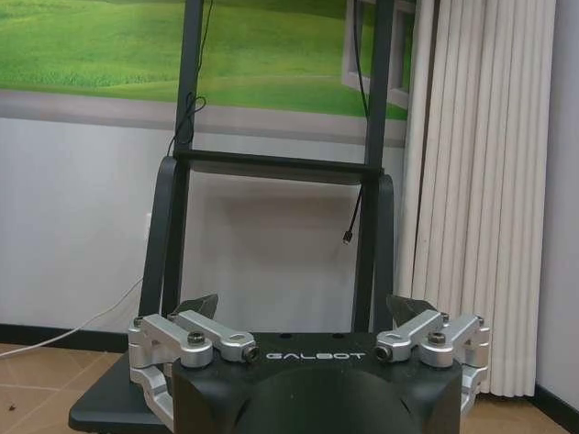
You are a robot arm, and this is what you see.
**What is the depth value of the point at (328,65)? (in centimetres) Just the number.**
109

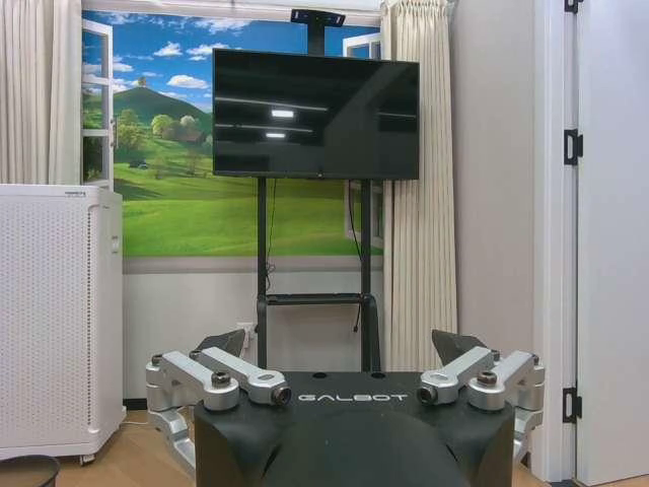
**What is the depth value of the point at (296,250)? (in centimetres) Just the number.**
206

